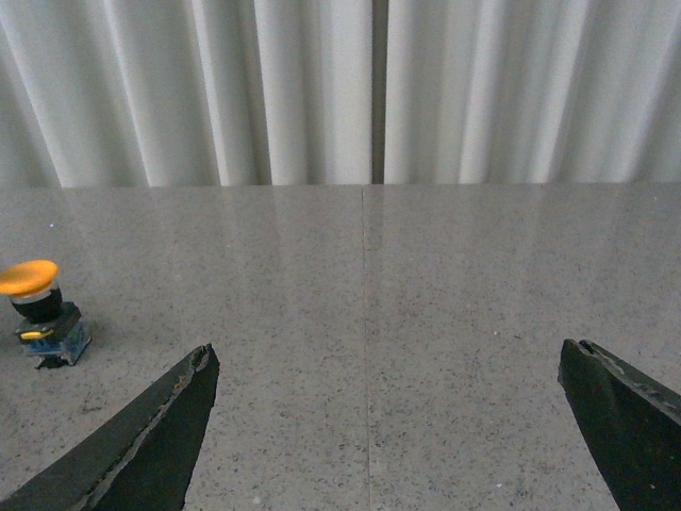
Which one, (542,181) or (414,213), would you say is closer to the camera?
(414,213)

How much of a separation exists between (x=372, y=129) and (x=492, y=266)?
304mm

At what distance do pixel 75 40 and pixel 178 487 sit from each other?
2.268 ft

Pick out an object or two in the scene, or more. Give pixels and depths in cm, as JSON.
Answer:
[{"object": "yellow button", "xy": [38, 311], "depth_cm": 29.6}, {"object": "table", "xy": [448, 320], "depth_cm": 35.8}]

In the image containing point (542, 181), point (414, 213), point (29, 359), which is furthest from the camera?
point (542, 181)

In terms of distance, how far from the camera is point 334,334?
1.134ft

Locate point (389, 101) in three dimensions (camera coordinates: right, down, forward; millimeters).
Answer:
(70, -225, 599)

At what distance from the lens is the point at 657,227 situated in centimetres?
51.0

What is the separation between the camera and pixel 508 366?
31.1 cm

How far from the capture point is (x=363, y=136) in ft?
2.06

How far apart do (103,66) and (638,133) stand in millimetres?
782

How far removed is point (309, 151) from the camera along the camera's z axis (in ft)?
2.19

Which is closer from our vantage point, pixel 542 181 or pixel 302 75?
pixel 302 75

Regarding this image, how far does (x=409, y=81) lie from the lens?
58.3 centimetres

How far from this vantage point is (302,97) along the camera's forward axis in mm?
618

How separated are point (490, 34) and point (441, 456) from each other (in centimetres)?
53.0

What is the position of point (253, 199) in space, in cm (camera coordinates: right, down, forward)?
(-12.5, -8.7, 60.8)

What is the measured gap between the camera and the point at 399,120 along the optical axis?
611 mm
